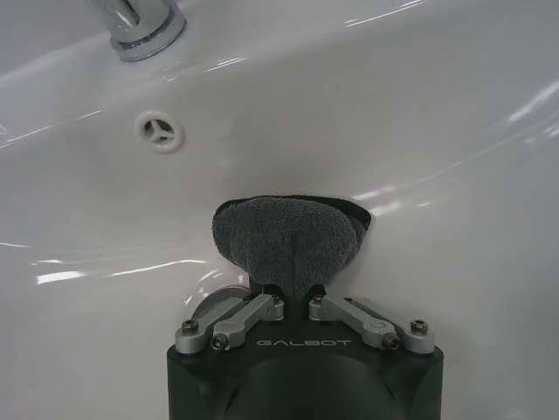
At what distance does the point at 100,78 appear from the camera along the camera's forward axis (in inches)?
7.92

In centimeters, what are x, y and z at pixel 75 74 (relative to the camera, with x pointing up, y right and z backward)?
(8.6, -12.6, -21.3)

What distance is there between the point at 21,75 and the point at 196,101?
14.5cm

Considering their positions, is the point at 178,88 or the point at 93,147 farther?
the point at 93,147

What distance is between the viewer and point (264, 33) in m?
0.180

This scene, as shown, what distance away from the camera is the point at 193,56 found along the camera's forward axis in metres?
0.184

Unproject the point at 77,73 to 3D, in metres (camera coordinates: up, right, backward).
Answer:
(0.087, -0.125, -0.213)

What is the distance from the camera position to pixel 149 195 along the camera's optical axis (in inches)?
9.48

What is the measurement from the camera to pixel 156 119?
0.646 ft

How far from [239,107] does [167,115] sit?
0.140 feet

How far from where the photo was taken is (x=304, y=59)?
178 mm

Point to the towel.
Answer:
[287, 240]

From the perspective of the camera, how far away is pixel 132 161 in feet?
0.725

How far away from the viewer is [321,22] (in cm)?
17.3

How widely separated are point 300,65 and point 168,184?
4.61 inches

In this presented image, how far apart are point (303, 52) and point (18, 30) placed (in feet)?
0.702

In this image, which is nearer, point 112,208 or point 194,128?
point 194,128

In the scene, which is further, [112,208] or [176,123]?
[112,208]
